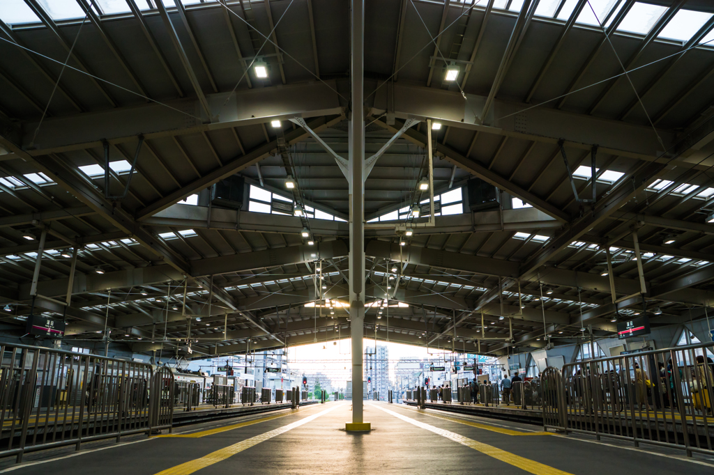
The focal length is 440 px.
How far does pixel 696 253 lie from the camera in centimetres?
1711

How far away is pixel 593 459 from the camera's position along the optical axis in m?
5.45

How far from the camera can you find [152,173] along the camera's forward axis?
13.1 metres

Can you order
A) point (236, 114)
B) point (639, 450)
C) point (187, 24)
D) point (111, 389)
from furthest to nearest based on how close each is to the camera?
point (236, 114), point (187, 24), point (111, 389), point (639, 450)

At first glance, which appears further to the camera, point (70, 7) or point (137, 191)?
point (137, 191)

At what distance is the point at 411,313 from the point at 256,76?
2792cm

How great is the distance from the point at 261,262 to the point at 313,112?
10364mm

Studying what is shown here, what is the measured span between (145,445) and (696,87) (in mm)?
13077

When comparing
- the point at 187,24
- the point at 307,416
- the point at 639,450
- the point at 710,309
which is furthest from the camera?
the point at 710,309

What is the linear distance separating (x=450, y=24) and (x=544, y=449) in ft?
27.5

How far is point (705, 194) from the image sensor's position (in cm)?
1338

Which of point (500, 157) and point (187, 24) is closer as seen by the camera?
point (187, 24)

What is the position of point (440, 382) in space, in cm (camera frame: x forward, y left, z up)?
(7675, -1470, -2552)

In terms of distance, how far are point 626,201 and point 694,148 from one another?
2.35 meters

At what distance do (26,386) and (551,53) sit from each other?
11214 mm

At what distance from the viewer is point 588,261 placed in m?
19.7

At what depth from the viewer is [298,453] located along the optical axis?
627 cm

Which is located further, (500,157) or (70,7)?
(500,157)

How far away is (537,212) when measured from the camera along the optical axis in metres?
15.7

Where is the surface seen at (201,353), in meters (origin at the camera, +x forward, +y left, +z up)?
(42.81, 15.33, -11.42)

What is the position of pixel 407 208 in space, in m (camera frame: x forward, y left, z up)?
(19.55, -2.27, 1.30)

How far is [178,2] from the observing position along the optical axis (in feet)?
26.9

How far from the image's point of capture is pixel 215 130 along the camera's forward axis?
1228 centimetres
